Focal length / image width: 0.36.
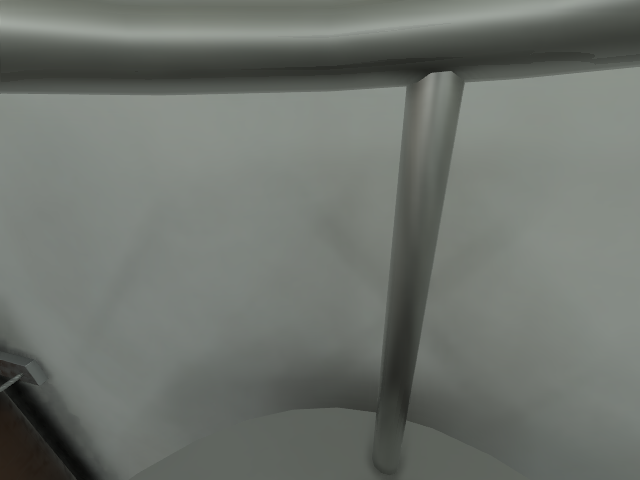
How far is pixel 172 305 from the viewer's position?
347 mm

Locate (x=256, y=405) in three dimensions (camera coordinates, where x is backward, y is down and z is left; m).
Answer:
(-0.399, 0.264, 0.101)

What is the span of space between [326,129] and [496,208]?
15.3cm

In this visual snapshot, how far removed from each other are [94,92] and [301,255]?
8.22 inches

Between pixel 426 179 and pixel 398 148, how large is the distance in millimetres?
139

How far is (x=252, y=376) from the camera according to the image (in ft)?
1.215

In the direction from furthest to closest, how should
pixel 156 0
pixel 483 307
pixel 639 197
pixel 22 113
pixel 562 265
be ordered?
pixel 22 113, pixel 483 307, pixel 562 265, pixel 639 197, pixel 156 0

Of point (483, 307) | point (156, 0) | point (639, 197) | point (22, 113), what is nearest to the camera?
point (156, 0)

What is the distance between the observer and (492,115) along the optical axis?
0.179 m

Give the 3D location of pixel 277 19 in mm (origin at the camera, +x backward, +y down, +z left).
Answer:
(-63, -55, 11)

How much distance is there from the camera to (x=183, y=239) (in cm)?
29.4

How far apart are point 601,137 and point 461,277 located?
136 millimetres

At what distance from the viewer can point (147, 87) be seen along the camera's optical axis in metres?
0.069

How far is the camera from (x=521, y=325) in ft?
0.782

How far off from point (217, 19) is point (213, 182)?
210mm

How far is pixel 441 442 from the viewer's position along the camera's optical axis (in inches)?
6.92

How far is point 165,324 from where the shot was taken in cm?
36.9

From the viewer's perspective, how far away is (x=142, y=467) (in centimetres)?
63.2

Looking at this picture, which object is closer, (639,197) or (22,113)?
(639,197)

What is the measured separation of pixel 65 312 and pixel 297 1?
0.582 metres

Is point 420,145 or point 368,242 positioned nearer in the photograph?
point 420,145

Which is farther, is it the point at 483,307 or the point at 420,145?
the point at 483,307

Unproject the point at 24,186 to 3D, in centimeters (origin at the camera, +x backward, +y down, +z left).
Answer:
(-32.1, -6.9, 37.9)
